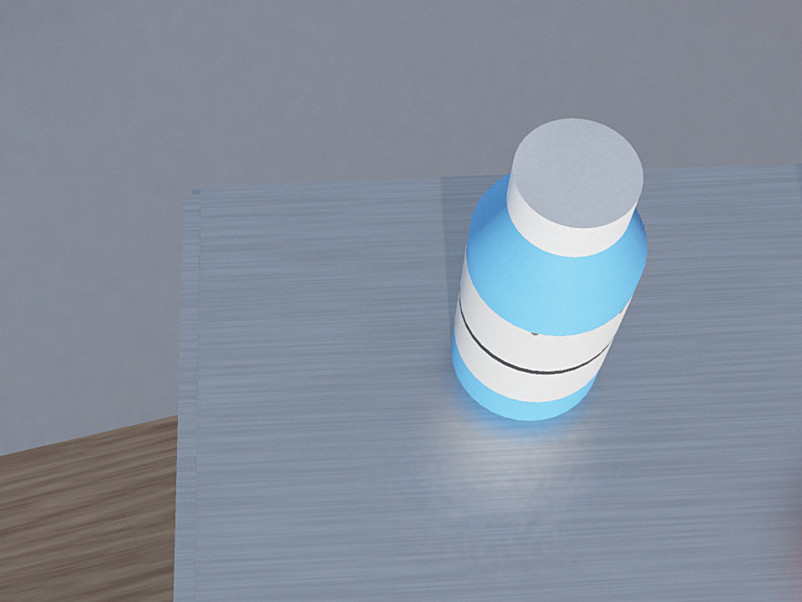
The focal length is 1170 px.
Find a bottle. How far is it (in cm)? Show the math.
Location: (550, 270)
Edges: (469, 235), (628, 302)
Apparent size = √((628 - 469)² + (302 - 235)²) = 173 px
Actual size ≈ 4.3 cm
Distance from the camera = focal length × actual size / apparent size = 1170 × 4.3 / 173 = 29.1 cm
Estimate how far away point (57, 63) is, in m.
1.76
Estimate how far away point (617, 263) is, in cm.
28.0
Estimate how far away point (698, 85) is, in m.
1.78
